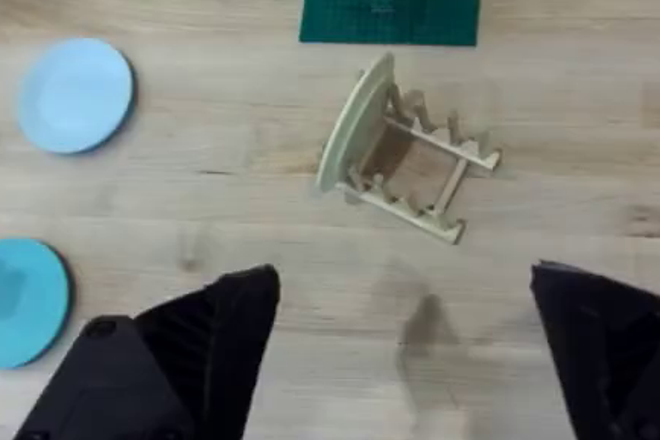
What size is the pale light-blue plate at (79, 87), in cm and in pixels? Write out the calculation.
Real span ≈ 11.2 cm
Edges: (38, 145), (113, 49)
Span in the image = √((113 − 38)² + (145 − 49)²) = 122 px
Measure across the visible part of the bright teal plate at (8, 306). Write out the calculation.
Real span ≈ 11.3 cm
Edges: (8, 239), (8, 367)
Span in the image = 367 − 239 = 128 px
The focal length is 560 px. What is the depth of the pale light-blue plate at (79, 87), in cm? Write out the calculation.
Distance from the camera = focal length × real span ÷ span in the image = 560 × 11.2 ÷ 122 = 51.4 cm
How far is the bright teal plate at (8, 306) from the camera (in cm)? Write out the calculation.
Distance from the camera = focal length × real span ÷ span in the image = 560 × 11.3 ÷ 128 = 49.4 cm
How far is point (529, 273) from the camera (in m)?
0.44
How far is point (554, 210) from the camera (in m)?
0.45
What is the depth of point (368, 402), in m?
0.44
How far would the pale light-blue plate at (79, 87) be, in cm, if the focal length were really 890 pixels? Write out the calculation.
Distance from the camera = focal length × real span ÷ span in the image = 890 × 11.2 ÷ 122 = 81.7 cm
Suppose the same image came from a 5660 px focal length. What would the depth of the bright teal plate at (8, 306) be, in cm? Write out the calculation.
Distance from the camera = focal length × real span ÷ span in the image = 5660 × 11.3 ÷ 128 = 499.7 cm
